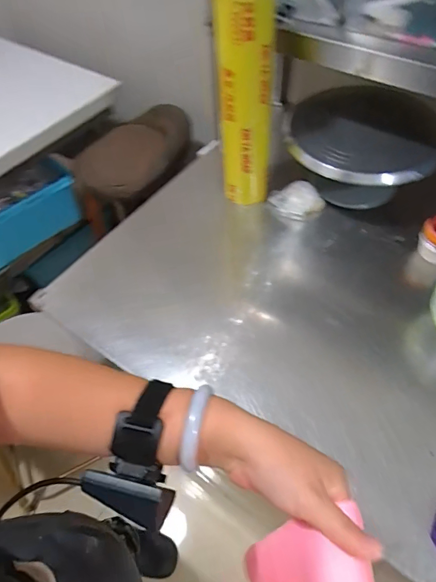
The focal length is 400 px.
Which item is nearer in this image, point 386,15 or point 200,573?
point 386,15

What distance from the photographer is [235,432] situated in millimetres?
287

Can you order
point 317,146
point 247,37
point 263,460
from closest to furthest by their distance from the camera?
point 263,460 < point 247,37 < point 317,146

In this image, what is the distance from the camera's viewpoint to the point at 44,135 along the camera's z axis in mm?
1137

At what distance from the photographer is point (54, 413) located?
0.307m

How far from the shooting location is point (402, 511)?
49.4 centimetres

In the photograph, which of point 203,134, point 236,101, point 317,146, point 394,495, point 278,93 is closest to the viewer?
point 394,495

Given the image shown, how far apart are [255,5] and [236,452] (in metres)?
0.577

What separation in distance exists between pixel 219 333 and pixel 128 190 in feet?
2.219

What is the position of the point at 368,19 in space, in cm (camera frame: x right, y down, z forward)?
(24.0, -43.3, 62.9)

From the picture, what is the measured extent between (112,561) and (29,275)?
3.516ft

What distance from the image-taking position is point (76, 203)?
1.366 m

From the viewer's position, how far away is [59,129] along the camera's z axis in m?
1.143

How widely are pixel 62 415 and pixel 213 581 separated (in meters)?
1.100

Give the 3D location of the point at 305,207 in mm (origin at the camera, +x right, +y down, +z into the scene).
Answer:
(177, -169, 797)

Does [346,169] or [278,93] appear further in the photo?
[278,93]

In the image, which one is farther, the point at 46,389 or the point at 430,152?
the point at 430,152

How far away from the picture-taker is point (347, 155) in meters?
0.718

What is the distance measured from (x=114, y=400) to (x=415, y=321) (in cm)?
56.6

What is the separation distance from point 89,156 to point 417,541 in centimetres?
130.2

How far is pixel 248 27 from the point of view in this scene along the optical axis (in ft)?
1.918

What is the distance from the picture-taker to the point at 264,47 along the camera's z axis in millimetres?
605

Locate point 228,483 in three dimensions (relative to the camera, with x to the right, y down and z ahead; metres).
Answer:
(0.031, 0.586, 1.214)
